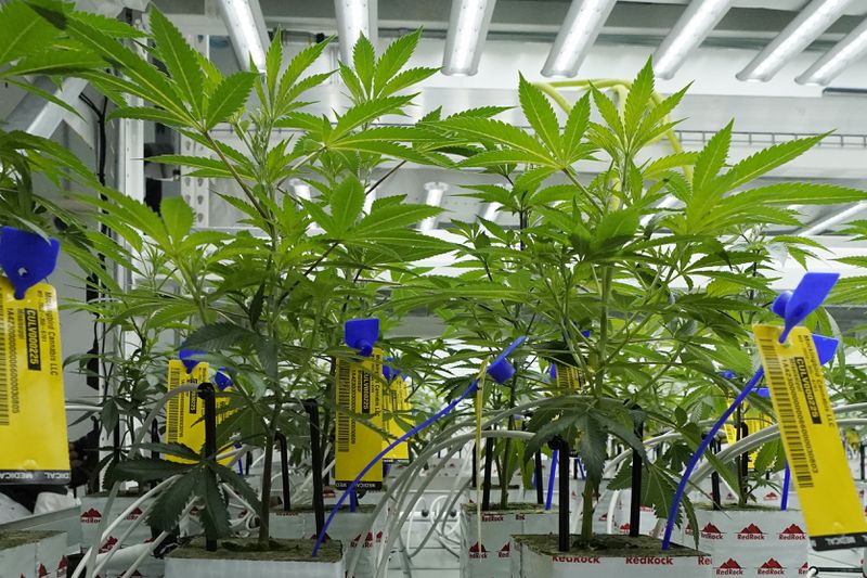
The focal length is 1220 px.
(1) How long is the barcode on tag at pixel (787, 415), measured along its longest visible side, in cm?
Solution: 8.4
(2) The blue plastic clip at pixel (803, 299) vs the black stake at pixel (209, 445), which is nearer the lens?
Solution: blue plastic clip
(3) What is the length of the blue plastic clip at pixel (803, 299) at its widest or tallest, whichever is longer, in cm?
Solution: 4.8
